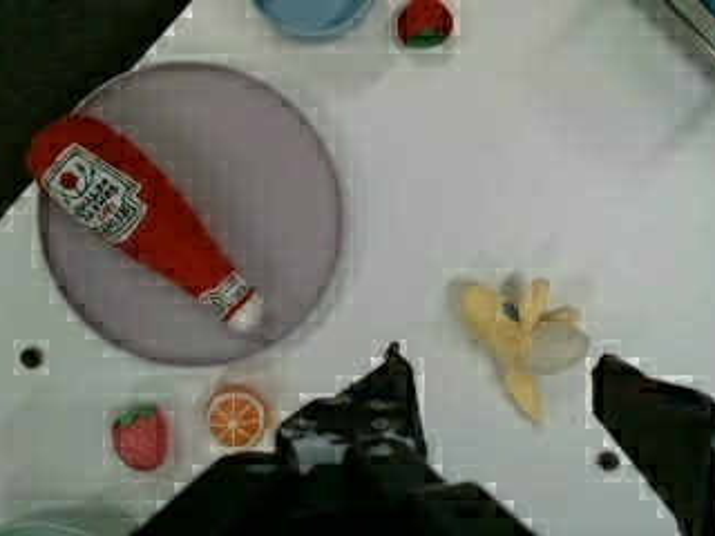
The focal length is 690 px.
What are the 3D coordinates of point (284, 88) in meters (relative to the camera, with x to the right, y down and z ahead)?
(-0.063, -0.156, 0.597)

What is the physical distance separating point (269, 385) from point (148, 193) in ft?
0.62

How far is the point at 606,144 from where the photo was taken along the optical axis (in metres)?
0.59

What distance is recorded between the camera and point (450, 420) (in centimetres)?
59.0

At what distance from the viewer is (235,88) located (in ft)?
1.94

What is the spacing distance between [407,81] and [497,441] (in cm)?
32.1

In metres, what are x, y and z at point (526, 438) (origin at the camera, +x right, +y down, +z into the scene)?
(0.144, 0.146, 0.590)

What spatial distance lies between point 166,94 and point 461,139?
255mm

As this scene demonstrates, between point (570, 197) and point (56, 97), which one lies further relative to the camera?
point (56, 97)

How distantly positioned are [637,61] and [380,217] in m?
0.26

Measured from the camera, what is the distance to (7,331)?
1.977 feet

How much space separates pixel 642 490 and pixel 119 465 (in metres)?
0.45

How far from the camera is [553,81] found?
0.59 metres

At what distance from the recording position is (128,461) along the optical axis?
0.58 m

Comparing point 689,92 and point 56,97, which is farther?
point 56,97

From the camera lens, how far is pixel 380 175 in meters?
0.60

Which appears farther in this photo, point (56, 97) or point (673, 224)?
point (56, 97)

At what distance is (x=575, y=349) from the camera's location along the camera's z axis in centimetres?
57.3

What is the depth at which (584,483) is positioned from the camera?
58.8cm

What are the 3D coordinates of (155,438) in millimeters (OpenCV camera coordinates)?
(-169, 143, 585)

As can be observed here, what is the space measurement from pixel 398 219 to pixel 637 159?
8.41 inches
